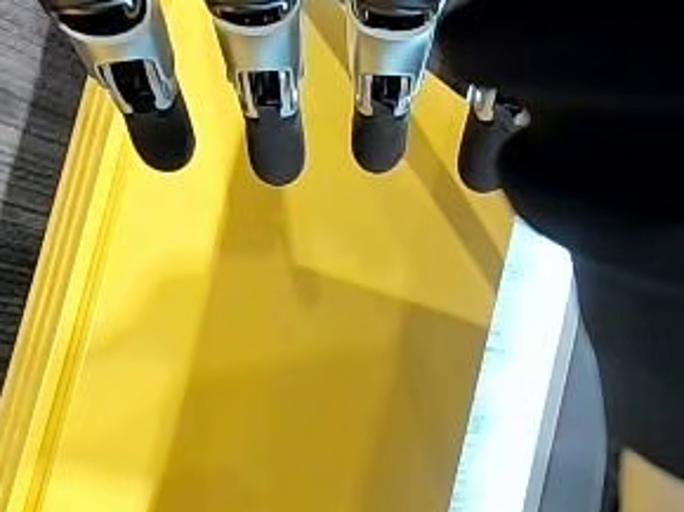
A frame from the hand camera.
Which of these is closer to the viewer: the point at (185, 437) or the point at (421, 345)?
A. the point at (421, 345)
B. the point at (185, 437)
B
Between the point at (300, 411) and the point at (74, 494), how far is it?
A. 16.4 centimetres
B. 23.1 centimetres
C. 11.6 centimetres
D. 32.6 centimetres
A
Compared with the point at (602, 319), is the point at (300, 411) closer to the camera?
A. No
B. Yes
A
Tell me whether the point at (279, 119) is closer to the camera than the point at (432, 506).
A. No
B. Yes
B
does the point at (74, 494) exceed 70 centimetres in distance from the camera
A. Yes
B. No
B
Please compute the straight-line distance between the point at (421, 345) and the point at (279, 119).
A. 25.4 centimetres
B. 40.9 centimetres
B
How far do you reckon the point at (185, 437) is from the point at (602, 319)?
A. 77.0 centimetres
B. 9.1 centimetres
C. 37.8 centimetres
D. 18.5 centimetres
C
